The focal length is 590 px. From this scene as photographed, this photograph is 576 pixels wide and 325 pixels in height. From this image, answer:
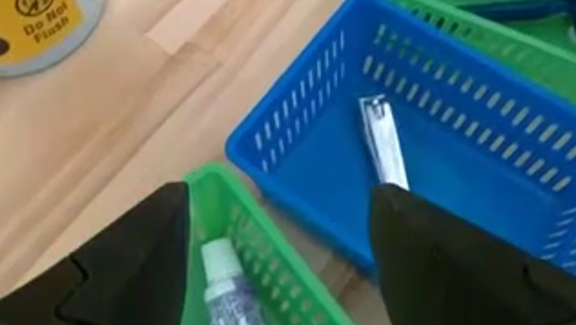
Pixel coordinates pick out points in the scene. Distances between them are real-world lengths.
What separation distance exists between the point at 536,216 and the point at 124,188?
0.686 feet

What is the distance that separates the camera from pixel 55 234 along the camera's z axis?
293 millimetres

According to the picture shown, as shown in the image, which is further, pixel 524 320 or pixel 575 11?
pixel 575 11

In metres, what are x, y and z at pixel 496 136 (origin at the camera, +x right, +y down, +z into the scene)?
(0.103, -0.014, 0.306)

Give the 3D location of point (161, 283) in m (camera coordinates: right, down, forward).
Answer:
(-0.018, 0.017, 0.084)

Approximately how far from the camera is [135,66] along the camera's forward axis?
1.088 feet

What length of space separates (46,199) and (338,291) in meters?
0.155

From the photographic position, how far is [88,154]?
31.0 centimetres

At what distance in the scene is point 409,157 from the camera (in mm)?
318

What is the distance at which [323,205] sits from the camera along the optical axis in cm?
30.5

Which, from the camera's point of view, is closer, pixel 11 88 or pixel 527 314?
pixel 527 314

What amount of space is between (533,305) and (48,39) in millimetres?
298

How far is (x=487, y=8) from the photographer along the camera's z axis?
34.2 cm

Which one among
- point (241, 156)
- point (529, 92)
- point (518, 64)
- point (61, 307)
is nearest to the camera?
point (61, 307)

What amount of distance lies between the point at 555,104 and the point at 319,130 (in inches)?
4.42

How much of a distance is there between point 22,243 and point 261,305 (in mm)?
123

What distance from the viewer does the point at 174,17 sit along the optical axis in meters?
0.347

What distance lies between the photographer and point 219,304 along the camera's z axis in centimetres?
26.0

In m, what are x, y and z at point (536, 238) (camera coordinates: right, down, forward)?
(0.121, 0.036, 0.306)

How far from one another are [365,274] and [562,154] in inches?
4.25

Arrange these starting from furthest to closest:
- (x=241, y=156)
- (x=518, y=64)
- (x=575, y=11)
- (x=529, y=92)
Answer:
(x=575, y=11) → (x=518, y=64) → (x=529, y=92) → (x=241, y=156)

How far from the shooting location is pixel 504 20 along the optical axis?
0.348 m

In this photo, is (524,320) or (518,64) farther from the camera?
(518,64)
